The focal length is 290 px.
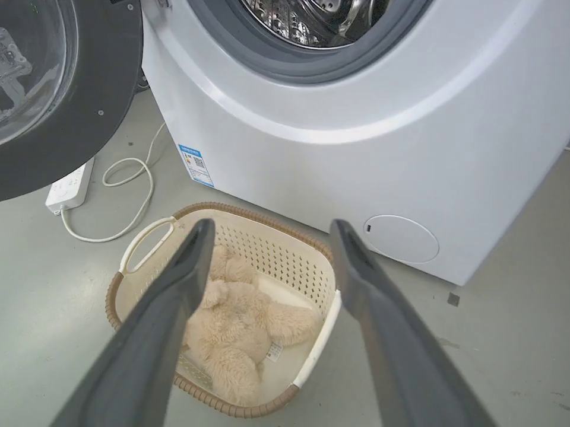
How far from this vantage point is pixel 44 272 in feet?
2.007

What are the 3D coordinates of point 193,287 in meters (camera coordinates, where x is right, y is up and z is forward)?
(-0.027, -0.022, 0.084)

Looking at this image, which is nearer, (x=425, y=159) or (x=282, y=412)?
(x=425, y=159)

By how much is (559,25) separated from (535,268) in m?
0.451

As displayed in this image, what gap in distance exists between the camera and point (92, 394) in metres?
0.052

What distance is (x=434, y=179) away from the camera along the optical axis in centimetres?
36.5

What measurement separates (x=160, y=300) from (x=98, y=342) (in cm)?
55.7

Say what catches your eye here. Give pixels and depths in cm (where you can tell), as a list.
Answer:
- door (81, 119): 40.6 cm
- white power strip (70, 190): 75.4 cm
- open drum (313, 18)

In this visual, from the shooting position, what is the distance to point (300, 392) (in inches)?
16.88

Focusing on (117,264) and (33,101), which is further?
(117,264)

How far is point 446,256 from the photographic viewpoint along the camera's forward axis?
449 mm

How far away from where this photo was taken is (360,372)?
440mm

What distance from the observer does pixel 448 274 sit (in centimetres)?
47.7

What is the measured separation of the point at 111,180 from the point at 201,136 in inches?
16.74

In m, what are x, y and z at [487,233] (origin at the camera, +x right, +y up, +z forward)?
(0.254, -0.026, 0.382)

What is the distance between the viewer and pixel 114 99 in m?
0.423

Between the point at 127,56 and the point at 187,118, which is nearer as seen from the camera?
the point at 127,56

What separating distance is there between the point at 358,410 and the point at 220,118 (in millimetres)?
494
